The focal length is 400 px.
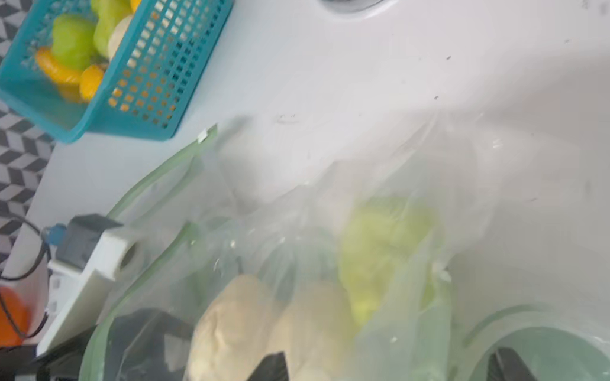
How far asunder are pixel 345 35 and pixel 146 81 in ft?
0.738

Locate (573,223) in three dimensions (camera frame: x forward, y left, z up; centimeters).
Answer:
(22.2, -16.0, -1.8)

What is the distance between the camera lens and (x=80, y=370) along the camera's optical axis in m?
0.274

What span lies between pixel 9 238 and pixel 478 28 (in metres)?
0.765

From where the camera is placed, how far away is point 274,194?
14.54 inches

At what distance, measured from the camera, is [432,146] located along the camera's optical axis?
0.942 ft

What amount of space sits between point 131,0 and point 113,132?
18.7 centimetres

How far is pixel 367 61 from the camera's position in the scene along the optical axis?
0.342m

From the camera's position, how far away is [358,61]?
1.141 ft

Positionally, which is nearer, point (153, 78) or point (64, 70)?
point (153, 78)

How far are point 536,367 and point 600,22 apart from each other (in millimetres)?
209

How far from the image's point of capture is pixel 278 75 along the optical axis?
408 mm

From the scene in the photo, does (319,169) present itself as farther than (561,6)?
Yes

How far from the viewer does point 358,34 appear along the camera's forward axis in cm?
35.6

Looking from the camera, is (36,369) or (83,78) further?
(83,78)

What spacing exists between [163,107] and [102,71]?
9.9 centimetres

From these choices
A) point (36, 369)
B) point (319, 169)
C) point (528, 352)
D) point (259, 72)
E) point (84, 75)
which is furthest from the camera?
point (84, 75)

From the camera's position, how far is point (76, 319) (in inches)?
11.05

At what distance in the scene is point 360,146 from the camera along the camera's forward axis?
32.5cm

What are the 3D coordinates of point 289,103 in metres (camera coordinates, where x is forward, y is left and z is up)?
(0.388, 0.013, 0.081)

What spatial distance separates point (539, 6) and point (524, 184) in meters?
0.127

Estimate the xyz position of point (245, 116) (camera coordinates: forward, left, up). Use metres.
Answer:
(0.422, 0.059, 0.075)

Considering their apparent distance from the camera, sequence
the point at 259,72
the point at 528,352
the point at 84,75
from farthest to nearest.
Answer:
the point at 84,75, the point at 259,72, the point at 528,352
